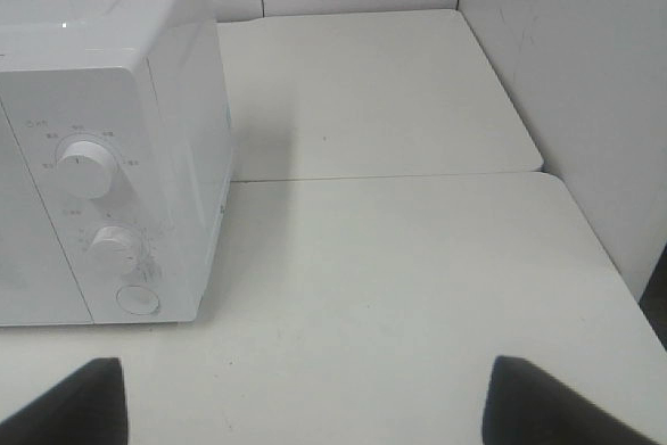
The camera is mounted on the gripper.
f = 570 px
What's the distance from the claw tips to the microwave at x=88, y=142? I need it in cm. ~32.3 centimetres.
